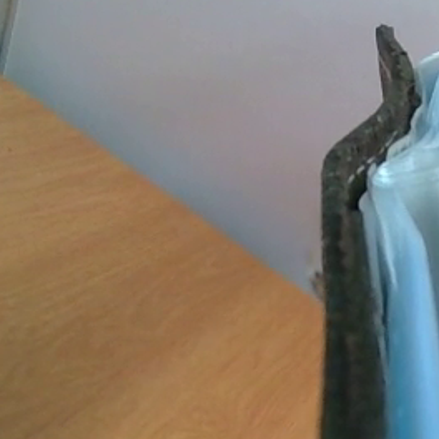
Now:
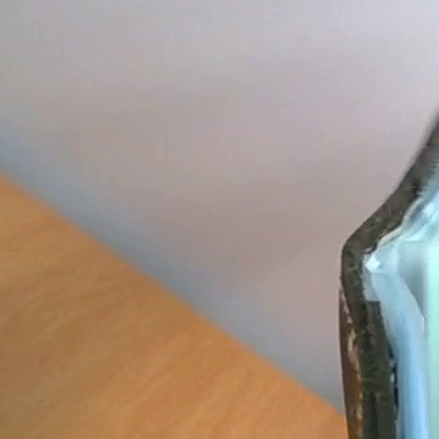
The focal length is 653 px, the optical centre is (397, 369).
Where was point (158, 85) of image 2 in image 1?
[272, 66]
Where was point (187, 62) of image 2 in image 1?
[300, 41]
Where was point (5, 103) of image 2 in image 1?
[128, 92]
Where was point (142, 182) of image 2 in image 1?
[256, 164]
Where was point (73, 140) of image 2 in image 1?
[191, 125]
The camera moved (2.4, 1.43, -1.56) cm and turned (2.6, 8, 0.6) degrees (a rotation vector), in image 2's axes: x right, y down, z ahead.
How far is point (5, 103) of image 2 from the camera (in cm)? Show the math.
Match in image 1: (128, 92)
Lens distortion: too large to triangulate
Depth ≈ 71.1 cm
